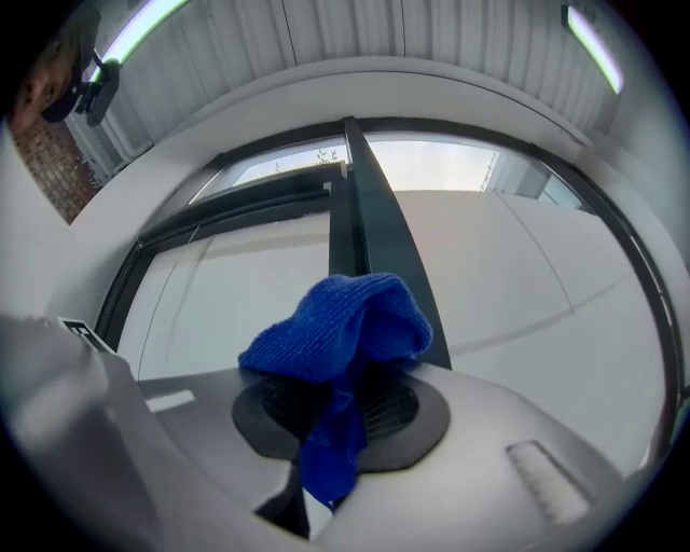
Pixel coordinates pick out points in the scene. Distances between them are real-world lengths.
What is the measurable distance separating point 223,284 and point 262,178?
0.26m

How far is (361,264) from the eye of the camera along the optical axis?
0.604 feet

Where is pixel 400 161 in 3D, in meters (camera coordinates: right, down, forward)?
(0.350, -0.702, 0.894)

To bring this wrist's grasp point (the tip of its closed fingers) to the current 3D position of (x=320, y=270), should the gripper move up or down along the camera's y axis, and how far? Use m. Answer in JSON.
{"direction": "up", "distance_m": 0.054}

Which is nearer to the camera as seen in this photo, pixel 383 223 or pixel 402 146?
pixel 383 223

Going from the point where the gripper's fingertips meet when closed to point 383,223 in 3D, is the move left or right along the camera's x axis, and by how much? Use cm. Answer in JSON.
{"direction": "right", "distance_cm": 5.1}

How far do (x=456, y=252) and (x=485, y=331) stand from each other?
157 millimetres

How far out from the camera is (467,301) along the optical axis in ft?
0.76

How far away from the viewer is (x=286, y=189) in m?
0.32

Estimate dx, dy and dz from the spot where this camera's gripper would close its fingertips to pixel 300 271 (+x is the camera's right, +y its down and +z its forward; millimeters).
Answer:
(-81, -52, 199)

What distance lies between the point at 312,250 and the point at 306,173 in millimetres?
164

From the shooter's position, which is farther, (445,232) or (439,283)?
(445,232)

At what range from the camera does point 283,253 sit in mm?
337

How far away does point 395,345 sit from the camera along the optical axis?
3.48 inches

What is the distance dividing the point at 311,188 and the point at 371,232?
0.684 feet

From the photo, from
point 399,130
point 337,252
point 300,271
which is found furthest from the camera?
point 399,130

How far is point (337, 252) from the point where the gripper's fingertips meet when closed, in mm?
120

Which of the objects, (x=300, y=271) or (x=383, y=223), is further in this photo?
(x=300, y=271)

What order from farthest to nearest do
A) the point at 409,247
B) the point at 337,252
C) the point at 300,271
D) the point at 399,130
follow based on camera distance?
1. the point at 399,130
2. the point at 300,271
3. the point at 337,252
4. the point at 409,247

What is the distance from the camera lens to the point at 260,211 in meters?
0.34

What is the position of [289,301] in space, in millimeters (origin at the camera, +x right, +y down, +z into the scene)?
(-98, 53, 272)

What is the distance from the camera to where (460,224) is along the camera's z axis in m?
0.33

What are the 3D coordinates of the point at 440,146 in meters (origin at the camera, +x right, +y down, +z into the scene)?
(0.643, -0.848, 0.847)

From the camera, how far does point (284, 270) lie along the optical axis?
0.31 meters

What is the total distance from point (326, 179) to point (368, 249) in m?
0.22

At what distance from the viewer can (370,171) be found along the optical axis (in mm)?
297
